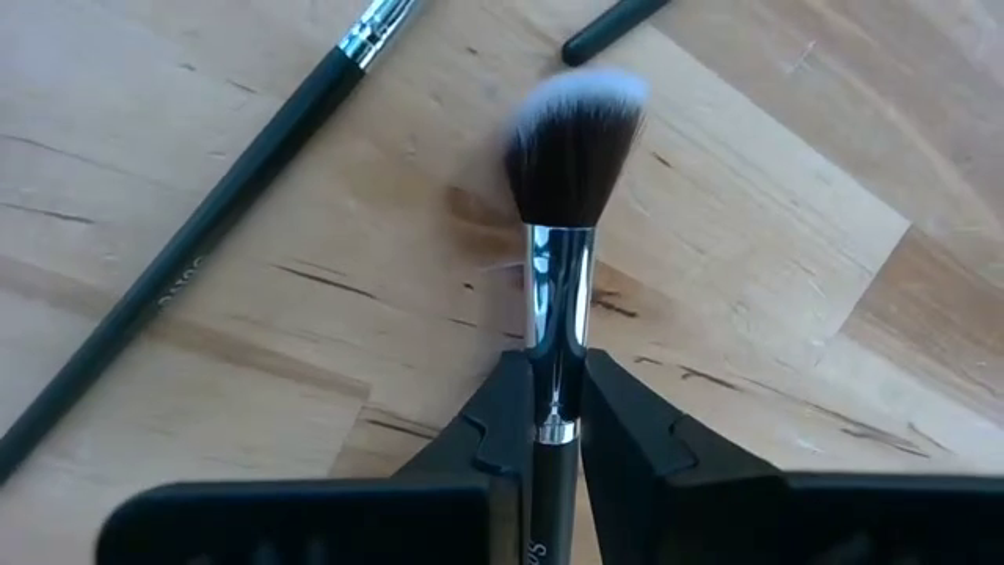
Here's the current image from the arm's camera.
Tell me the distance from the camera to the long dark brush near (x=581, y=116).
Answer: 9.3 cm
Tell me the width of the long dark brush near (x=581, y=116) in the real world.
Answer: 2.2 cm
